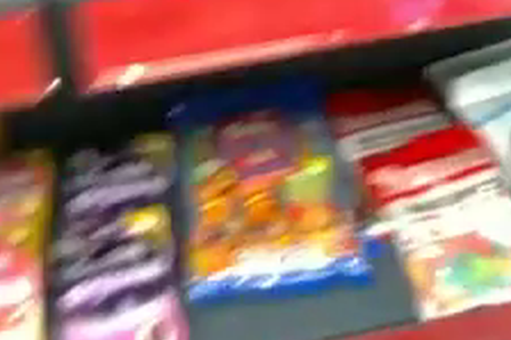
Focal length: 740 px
**Question:** Is the chip bag at column 270, row 195 skinnier than 10cm? Return JSON.
**Answer:** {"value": false}

**Question:** quick depth q: does the red shelf lip need to go farther from the cam or closer to the cam to get to the chip bag at column 270, row 195? Return JSON.
**Answer:** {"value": "farther"}

**Question:** vertically in the picture, does the chip bag at column 270, row 195 go down or up to reach the red shelf lip? Return JSON.
**Answer:** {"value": "up"}

